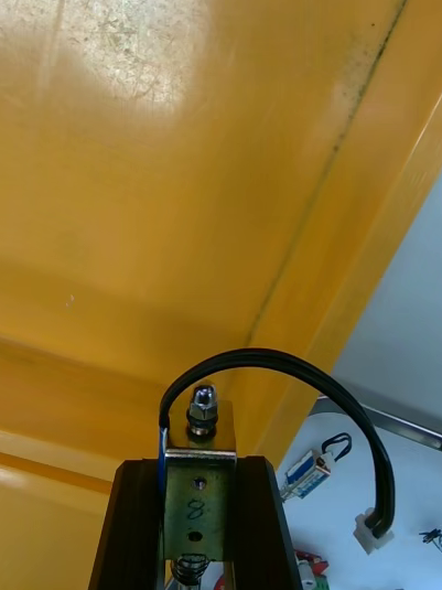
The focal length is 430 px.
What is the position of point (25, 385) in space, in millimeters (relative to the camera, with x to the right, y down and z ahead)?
(-111, 52, 244)

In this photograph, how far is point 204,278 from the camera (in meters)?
0.253

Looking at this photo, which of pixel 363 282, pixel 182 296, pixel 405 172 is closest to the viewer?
pixel 405 172

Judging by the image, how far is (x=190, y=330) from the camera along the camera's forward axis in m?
0.267

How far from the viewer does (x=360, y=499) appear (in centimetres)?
33.4

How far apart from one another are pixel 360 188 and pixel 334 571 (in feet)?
1.055

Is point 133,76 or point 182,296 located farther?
point 182,296

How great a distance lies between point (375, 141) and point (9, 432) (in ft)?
0.730

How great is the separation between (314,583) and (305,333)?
0.235m

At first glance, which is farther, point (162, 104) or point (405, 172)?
point (162, 104)

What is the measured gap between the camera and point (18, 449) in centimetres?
21.7

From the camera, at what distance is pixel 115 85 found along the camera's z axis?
0.206 m

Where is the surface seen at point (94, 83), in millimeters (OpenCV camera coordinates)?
(-63, -105, 205)

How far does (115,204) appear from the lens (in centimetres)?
23.2

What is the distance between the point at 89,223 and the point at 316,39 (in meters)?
0.150

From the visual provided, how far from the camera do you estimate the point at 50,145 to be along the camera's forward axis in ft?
0.709

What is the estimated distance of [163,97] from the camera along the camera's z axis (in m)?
0.211
